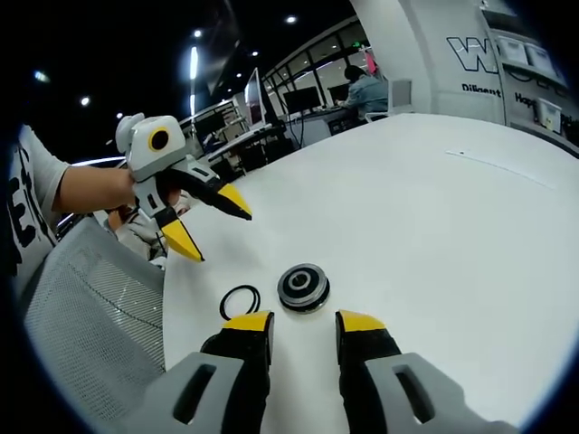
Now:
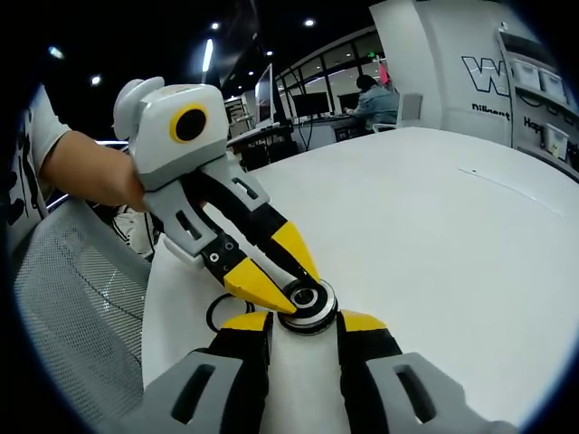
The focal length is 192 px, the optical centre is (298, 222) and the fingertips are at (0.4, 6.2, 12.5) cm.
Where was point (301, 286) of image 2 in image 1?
[297, 271]
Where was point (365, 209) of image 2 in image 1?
[355, 200]
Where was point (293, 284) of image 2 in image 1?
[290, 271]
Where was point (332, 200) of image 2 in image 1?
[325, 194]
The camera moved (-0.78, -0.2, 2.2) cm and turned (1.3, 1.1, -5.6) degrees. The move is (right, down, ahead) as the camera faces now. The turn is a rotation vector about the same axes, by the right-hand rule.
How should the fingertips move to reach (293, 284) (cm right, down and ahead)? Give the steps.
Match in image 1: (290, 271)
Lens distortion: too large to triangulate
Depth ≈ 13.5 cm
Right of the camera = (x - centre x) × depth / focal length = (293 - 298) × 13.5 / 192 = -0.4 cm
Down from the camera = (y - centre y) × depth / focal length = (284 - 222) × 13.5 / 192 = 4.4 cm
Offset = (right, down, depth) - fingertips = (-0.4, 4.4, 13.5) - (0.4, 6.2, 12.5) = (-0.8, -1.8, 1.0) cm
Between the fingers? maybe
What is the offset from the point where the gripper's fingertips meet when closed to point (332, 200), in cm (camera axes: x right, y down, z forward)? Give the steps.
Match in image 1: (325, 194)
Lens distortion: small
Corrected for the turn = (325, 194) rotated by (-1.3, -1.1, 5.6) degrees = (324, 201)
Shift in x = 324 - 332 = -8 px, too small to triangulate
Depth ≈ 27.5 cm
Right of the camera = (x - centre x) × depth / focal length = (332 - 298) × 27.5 / 192 = 4.9 cm
Down from the camera = (y - centre y) × depth / focal length = (200 - 222) × 27.5 / 192 = -3.2 cm
Offset = (right, down, depth) - fingertips = (4.9, -3.2, 27.5) - (0.4, 6.2, 12.5) = (4.5, -9.4, 15.0) cm
Between the fingers? no
